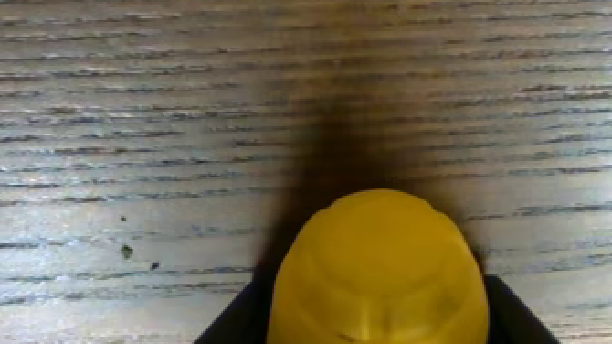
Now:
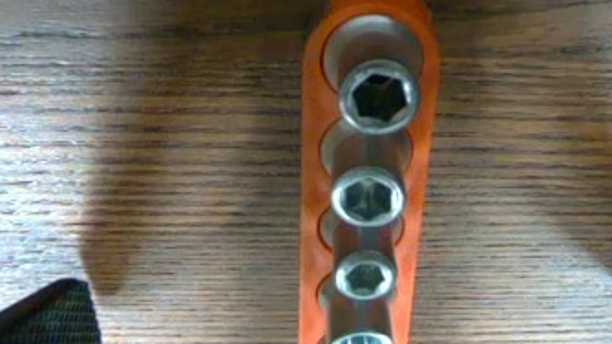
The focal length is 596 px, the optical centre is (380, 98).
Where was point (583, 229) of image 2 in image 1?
out of view
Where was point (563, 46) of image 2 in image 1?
out of view
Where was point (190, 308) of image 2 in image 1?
out of view
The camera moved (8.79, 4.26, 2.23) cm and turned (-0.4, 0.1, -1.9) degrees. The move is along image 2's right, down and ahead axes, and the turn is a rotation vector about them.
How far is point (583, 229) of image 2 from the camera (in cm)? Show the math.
Same point in image 1: out of view, so can't triangulate
Estimated depth ≈ 9.7 cm
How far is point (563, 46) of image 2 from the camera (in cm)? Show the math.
Same point in image 1: out of view, so can't triangulate
Estimated depth ≈ 8.1 cm
